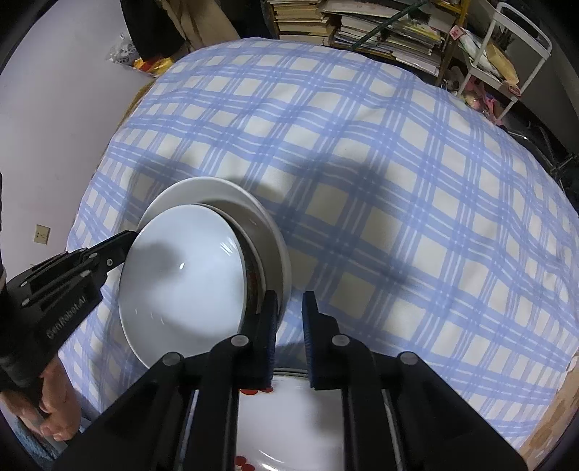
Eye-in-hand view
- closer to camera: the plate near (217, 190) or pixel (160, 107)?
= plate near (217, 190)
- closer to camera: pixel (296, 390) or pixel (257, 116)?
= pixel (296, 390)
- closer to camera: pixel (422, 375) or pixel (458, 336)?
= pixel (422, 375)
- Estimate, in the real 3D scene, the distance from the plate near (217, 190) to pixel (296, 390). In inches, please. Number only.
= 6.5
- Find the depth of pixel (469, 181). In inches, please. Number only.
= 6.5
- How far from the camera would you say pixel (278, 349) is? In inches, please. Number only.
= 6.6
